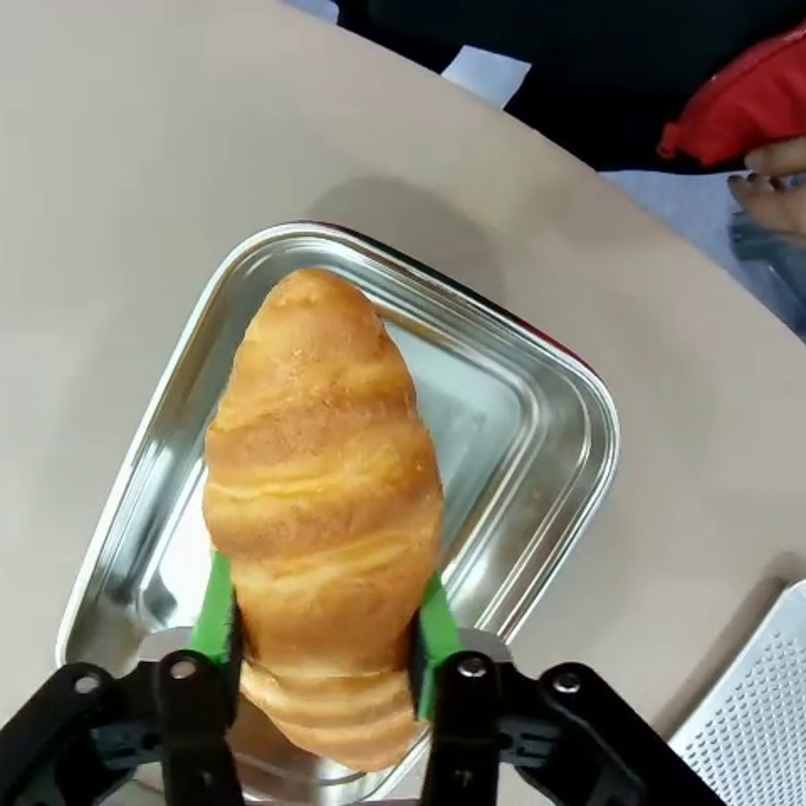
[INFO] the croissant at <323, 502> est. width: 5.0 centimeters.
